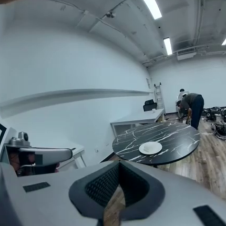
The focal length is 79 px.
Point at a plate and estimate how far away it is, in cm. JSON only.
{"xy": [150, 147], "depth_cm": 48.8}
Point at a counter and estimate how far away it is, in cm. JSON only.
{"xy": [173, 133], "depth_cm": 61.9}
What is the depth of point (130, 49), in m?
2.48
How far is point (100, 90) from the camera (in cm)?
159.5
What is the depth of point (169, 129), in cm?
71.8
